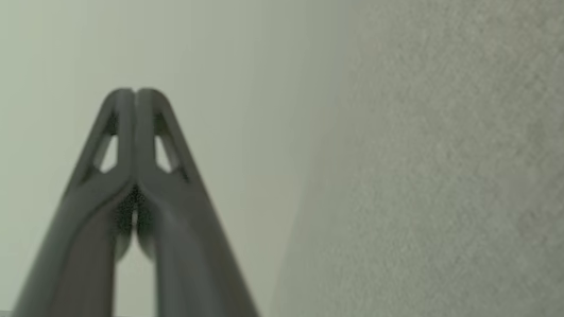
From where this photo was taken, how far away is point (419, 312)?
31.0 centimetres.
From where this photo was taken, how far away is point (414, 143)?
31.4 centimetres.
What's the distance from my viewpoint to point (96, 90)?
78.9 centimetres.
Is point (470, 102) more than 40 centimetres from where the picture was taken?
No.
